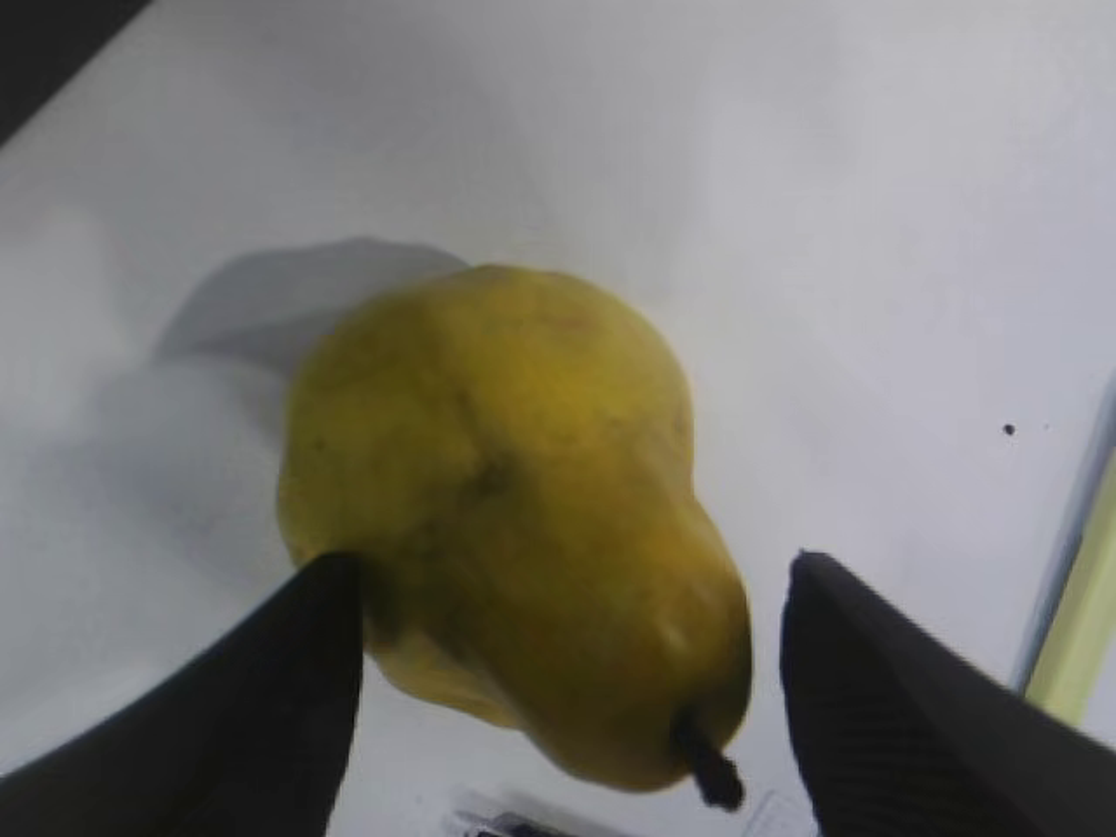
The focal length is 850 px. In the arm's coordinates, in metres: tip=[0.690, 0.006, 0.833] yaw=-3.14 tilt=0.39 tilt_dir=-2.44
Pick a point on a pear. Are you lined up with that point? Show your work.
Pear: at (515, 515)
Going straight down, the gripper lands at: (575, 615)
Offset right in the image ≈ -0.013 m
Offset up in the image ≈ 0.018 m
Image right, in the arm's axes = (cos(yaw), sin(yaw)) = (cos(-3.14), sin(-3.14)) = (-1.000, -0.002)
Image up, in the arm's axes = (-sin(yaw), cos(yaw)) = (0.002, -1.000)
Move = offset right × image right + offset up × image up = -0.013 × (-1.000, -0.002) + 0.018 × (0.002, -1.000) = (0.013, -0.018) m
Goal = tip + move = (0.690, 0.006) + (0.013, -0.018) = (0.703, -0.012) m
Length of the move = √(0.013² + (-0.018)²) = 0.022 m
Lined up (within 0.02 m)? 0.022 ≥ 0.02, so no
